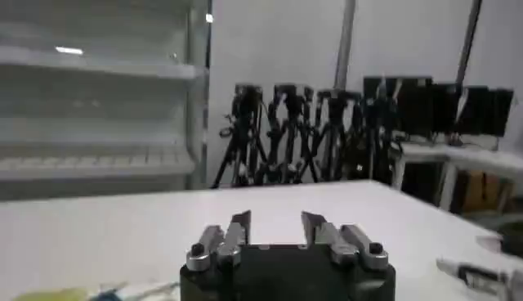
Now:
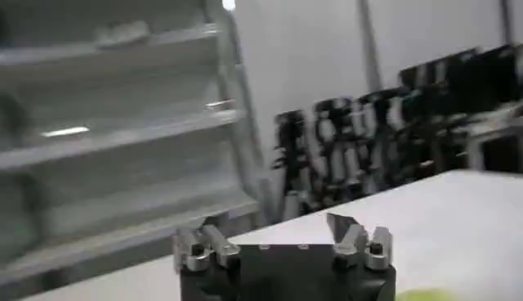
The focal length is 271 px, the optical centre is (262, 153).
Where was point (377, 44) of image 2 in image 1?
[353, 45]
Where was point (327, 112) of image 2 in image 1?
[285, 95]
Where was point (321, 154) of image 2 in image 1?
[268, 134]
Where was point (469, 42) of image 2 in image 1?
[430, 70]
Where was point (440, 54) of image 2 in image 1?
[403, 73]
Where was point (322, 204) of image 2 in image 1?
[257, 180]
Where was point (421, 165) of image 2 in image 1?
[357, 169]
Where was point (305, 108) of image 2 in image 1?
[269, 85]
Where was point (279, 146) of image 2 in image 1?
[231, 115]
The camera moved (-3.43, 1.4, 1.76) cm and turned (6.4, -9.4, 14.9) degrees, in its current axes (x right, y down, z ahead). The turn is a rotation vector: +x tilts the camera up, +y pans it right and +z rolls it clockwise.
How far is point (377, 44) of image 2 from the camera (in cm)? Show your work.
In image 1: (353, 45)
Lens distortion: small
Corrected for the turn = (353, 45) rotated by (-6.4, 9.4, -14.9) degrees = (372, 47)
Parallax in x = 372 - 377 = -5 px, too small to triangulate
Depth by eye ≈ 185.5 cm
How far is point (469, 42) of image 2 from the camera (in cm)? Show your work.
In image 1: (430, 70)
Lens distortion: small
Corrected for the turn = (430, 70) rotated by (-6.4, 9.4, -14.9) degrees = (463, 45)
Parallax in x = 463 - 469 = -6 px, too small to triangulate
Depth by eye ≈ 206.7 cm
